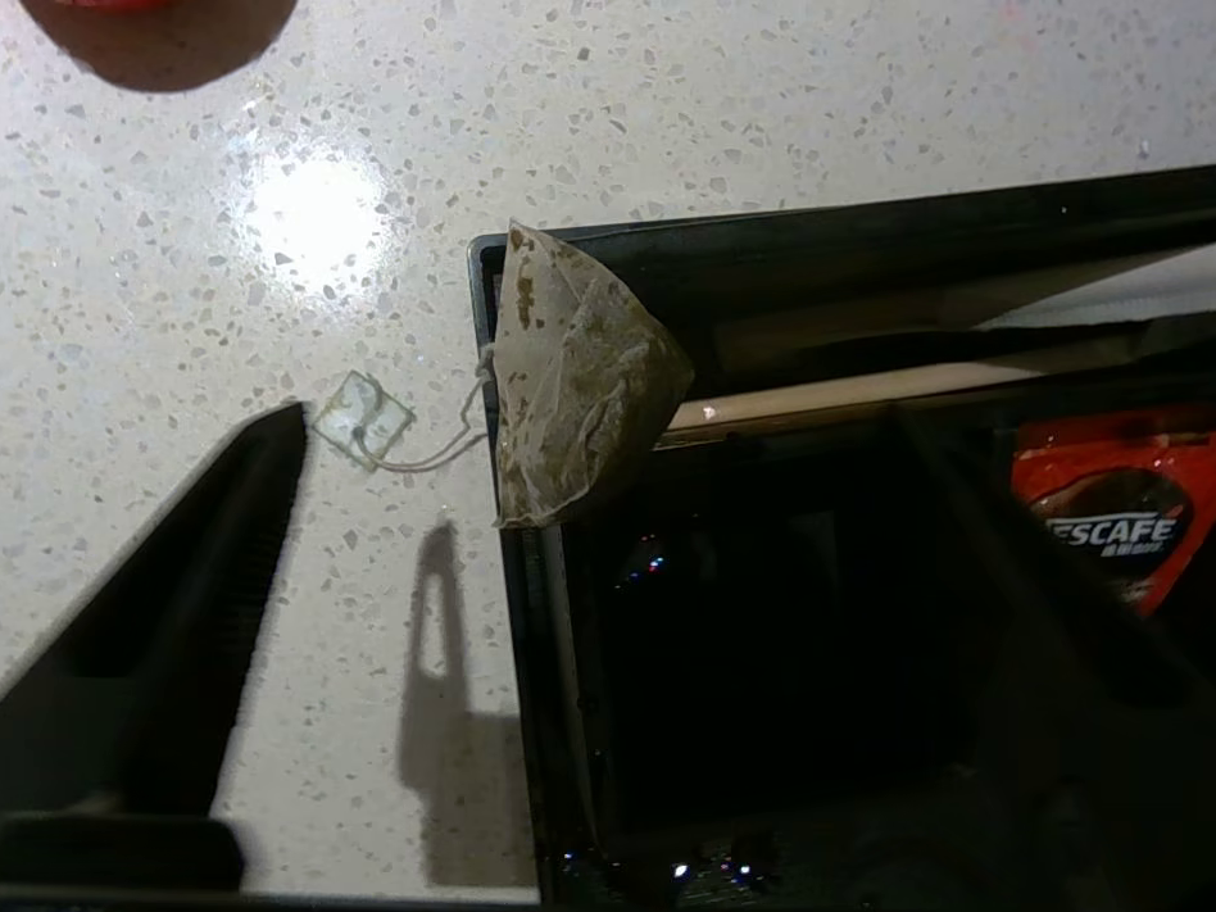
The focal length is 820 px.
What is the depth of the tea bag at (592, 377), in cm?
12.4
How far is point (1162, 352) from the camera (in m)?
0.169
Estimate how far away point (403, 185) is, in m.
0.222
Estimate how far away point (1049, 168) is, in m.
0.235
